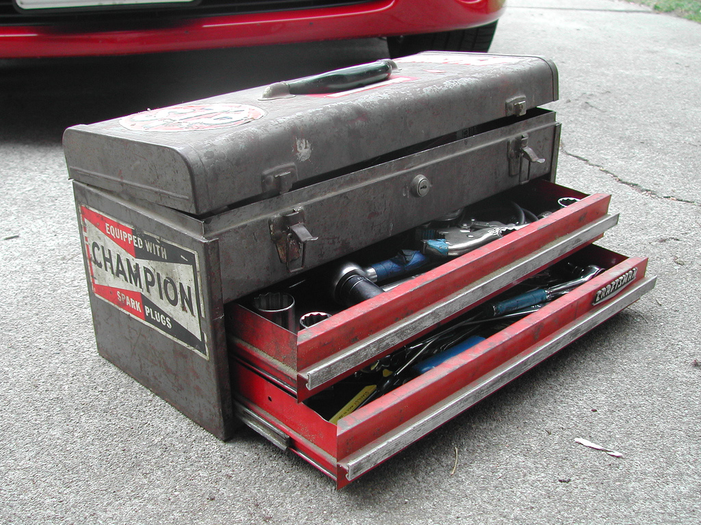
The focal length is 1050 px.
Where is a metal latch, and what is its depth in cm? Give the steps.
Location: (291, 238)
Edge pixels: (288, 212), (295, 271)
Apparent size = sqrt((295 - 288)^2 + (271 - 212)^2) = 59 px
True size: about 5.8 cm
Depth = focal length * true size / apparent size = 1050 * 5.8 / 59 = 103.2 cm
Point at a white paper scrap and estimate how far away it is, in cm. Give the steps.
Location: (597, 447)
Edge pixels: (576, 439), (622, 456)
Apparent size = sqrt((622 - 576)^2 + (456 - 439)^2) = 49 px
True size: about 5.1 cm
Depth = focal length * true size / apparent size = 1050 * 5.1 / 49 = 109.3 cm
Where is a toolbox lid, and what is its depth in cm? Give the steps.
Location: (298, 128)
Edge pixels: (70, 174), (554, 80)
Apparent size = sqrt((554 - 70)^2 + (174 - 80)^2) = 493 px
True size: about 50.7 cm
Depth = focal length * true size / apparent size = 1050 * 50.7 / 493 = 108.0 cm
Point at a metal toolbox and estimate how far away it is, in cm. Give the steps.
Location: (316, 216)
Edge pixels: (89, 275), (606, 208)
Apparent size = sqrt((606 - 89)^2 + (275 - 208)^2) = 521 px
True size: about 53.8 cm
Depth = focal length * true size / apparent size = 1050 * 53.8 / 521 = 108.4 cm
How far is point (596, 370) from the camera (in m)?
1.174
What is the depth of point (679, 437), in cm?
106.9
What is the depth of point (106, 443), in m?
1.064
